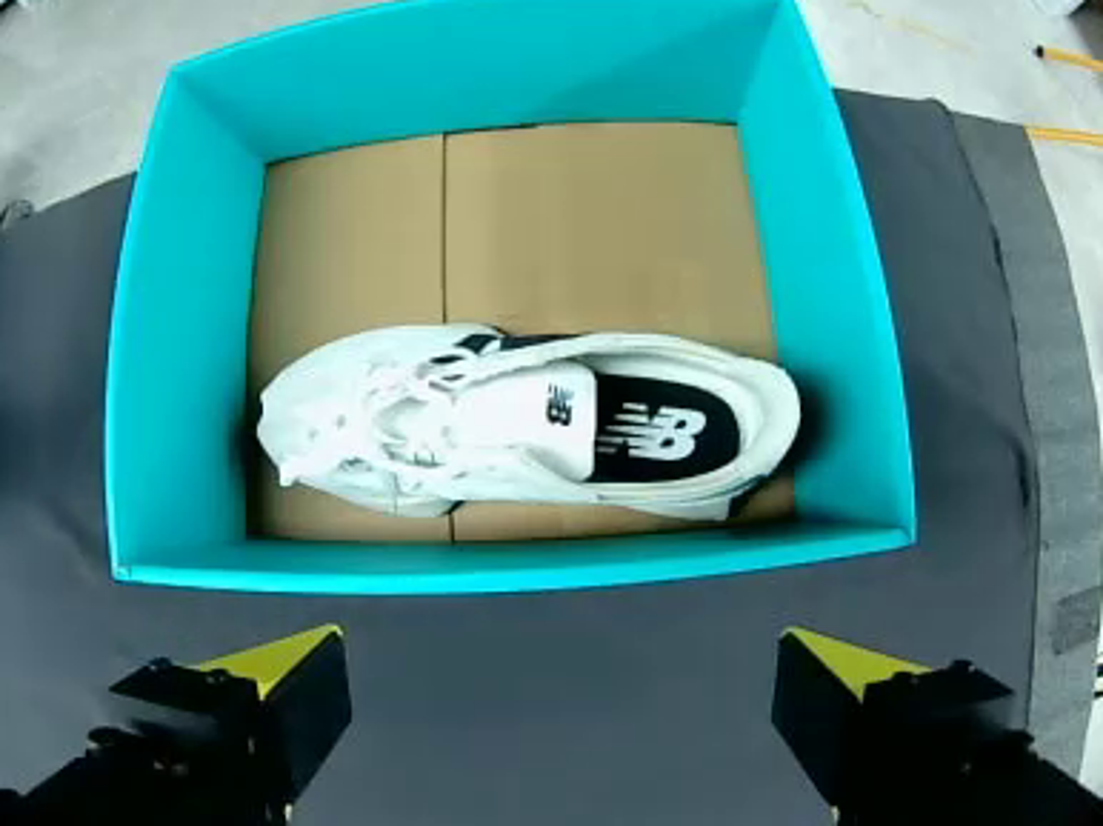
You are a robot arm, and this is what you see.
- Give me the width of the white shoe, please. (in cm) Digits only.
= 7.3
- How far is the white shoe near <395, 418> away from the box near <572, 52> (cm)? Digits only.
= 23.7
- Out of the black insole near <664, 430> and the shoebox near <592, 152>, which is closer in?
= black insole
